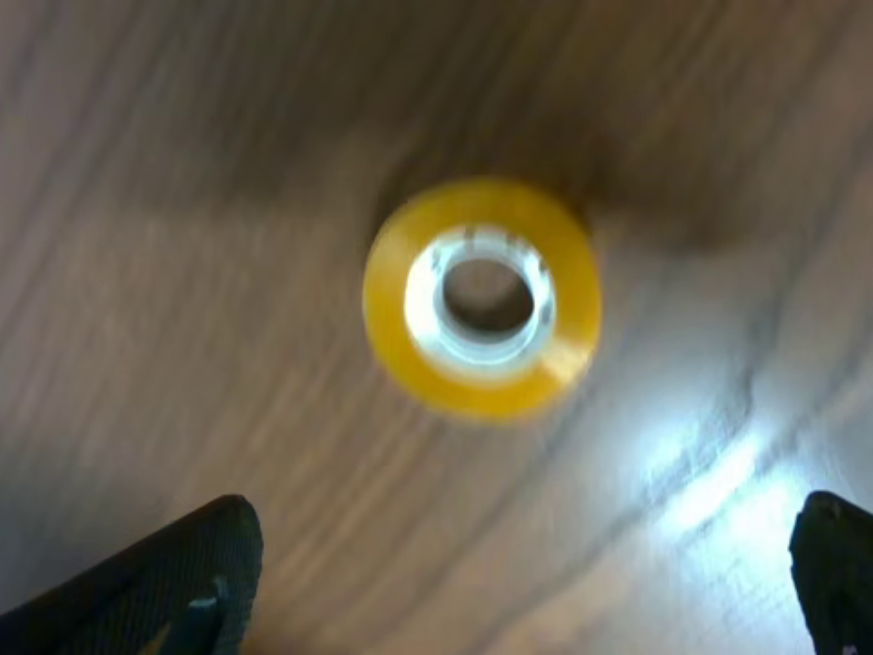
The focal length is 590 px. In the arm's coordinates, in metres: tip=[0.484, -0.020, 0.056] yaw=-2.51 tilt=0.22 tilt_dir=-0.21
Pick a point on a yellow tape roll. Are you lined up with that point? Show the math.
Yellow tape roll: pixel (484, 375)
Spot straight below the gripper: (556, 390)
Error right in the image ≈ -0.015 m
Error up in the image ≈ 0.010 m
Image right, in the arm's axes = (cos(yaw), sin(yaw)) = (cos(-2.51), sin(-2.51)) = (-0.807, -0.590)
Image up, in the arm's axes = (-sin(yaw), cos(yaw)) = (0.590, -0.807)
Move = error right × image right + error up × image up = -0.015 × (-0.807, -0.590) + 0.010 × (0.590, -0.807) = (0.018, 0.001) m
Target = tip + move = (0.484, -0.020) + (0.018, 0.001) = (0.502, -0.019) m
Length of the move = √(0.018² + 0.001²) = 0.018 m
Lined up (within 0.02 m)? 0.018 < 0.02, so yes
